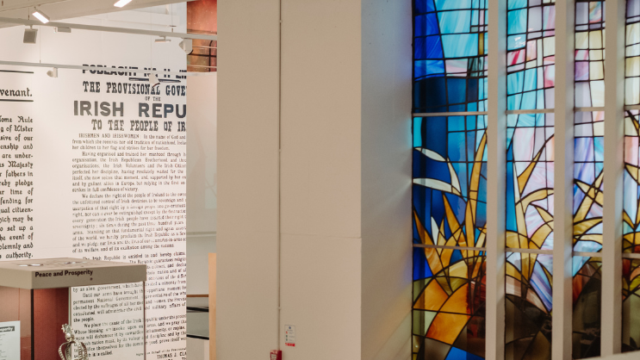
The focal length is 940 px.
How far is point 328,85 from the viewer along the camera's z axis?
25.2 feet

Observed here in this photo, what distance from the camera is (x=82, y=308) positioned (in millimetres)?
6944

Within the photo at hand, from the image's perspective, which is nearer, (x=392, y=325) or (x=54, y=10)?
(x=392, y=325)

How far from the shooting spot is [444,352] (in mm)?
7859

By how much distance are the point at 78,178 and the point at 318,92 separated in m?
4.90

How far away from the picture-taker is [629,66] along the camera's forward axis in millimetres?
6918

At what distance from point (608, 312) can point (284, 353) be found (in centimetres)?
273

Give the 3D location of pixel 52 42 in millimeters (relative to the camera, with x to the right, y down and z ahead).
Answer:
(-3279, -1683, 11401)

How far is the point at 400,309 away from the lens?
7.91m

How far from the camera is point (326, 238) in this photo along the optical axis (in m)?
7.70

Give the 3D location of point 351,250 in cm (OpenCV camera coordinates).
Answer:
(24, 56, 753)

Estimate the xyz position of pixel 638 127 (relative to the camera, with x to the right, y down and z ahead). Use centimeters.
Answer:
(228, -37, 691)

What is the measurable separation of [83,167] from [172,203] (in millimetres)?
1314

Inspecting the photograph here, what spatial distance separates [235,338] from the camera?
8331mm

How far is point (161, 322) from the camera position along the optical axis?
12004mm

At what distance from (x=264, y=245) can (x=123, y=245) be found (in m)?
4.20

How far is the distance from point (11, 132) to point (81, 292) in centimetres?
489

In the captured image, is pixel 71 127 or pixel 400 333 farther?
pixel 71 127

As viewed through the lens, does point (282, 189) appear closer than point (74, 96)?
Yes

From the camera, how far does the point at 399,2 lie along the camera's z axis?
789 centimetres

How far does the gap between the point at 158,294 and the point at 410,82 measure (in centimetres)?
540
